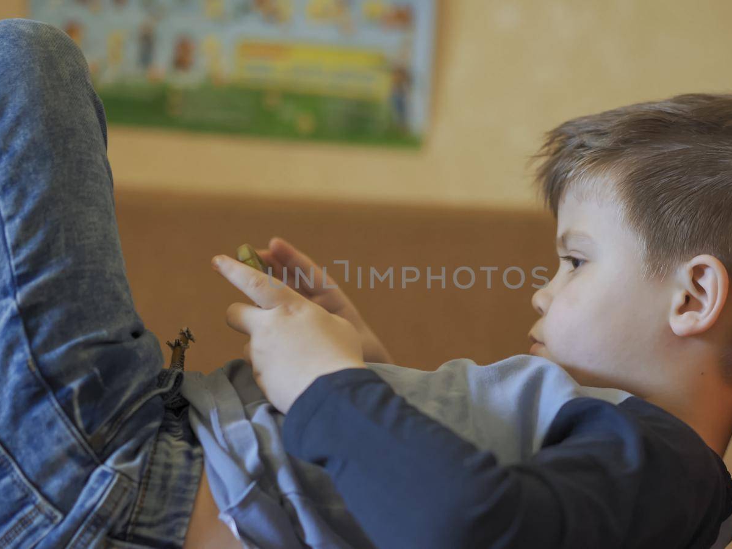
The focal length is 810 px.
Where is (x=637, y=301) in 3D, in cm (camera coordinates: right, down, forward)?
(26, 3, 76)

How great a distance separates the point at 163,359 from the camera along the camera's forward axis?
2.48 ft

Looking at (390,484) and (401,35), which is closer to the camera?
(390,484)

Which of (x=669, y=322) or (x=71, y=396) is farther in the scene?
(x=669, y=322)

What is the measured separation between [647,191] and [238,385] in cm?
44

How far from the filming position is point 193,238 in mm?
1472

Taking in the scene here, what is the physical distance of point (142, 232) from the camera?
57.6 inches

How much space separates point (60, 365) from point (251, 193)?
3.94ft

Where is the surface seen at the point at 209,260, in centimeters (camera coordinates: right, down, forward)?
(-28, -2, 147)

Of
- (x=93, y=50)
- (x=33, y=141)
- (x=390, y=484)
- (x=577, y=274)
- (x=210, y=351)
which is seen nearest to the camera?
(x=390, y=484)

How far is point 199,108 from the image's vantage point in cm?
196

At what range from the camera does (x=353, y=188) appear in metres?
2.02

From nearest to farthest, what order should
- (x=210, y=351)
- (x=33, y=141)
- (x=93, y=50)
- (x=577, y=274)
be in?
(x=33, y=141) < (x=577, y=274) < (x=210, y=351) < (x=93, y=50)

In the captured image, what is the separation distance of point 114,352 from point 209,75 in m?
1.41

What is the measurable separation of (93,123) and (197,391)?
0.85ft

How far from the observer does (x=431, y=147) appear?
6.74 feet

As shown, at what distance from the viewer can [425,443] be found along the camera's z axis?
0.56m

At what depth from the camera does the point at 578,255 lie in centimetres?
82

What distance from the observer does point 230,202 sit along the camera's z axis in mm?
1505

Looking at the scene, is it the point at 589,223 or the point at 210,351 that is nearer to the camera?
the point at 589,223

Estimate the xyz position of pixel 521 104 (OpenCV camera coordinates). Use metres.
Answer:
(0.41, -0.44, 2.10)

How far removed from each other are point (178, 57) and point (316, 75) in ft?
1.09

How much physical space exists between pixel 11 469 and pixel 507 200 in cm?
163
